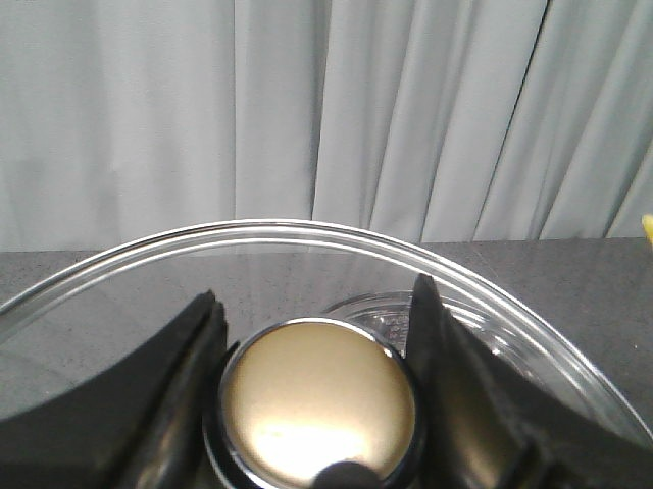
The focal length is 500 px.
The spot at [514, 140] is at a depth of 30.1 inches.
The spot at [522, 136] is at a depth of 30.1 inches.
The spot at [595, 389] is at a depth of 6.6 inches.
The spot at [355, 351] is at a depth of 4.1 inches.
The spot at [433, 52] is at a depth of 26.7 inches.
